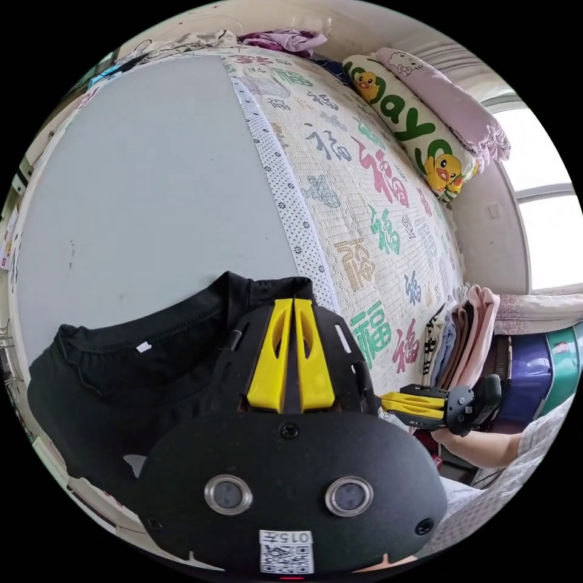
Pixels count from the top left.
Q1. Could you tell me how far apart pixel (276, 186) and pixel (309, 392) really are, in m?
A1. ~0.24 m

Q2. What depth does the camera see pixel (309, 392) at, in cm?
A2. Around 6 cm.

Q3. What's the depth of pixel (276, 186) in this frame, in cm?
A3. Looks like 20 cm.

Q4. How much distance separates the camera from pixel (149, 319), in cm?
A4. About 12 cm.

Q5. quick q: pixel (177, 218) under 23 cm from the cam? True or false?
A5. True

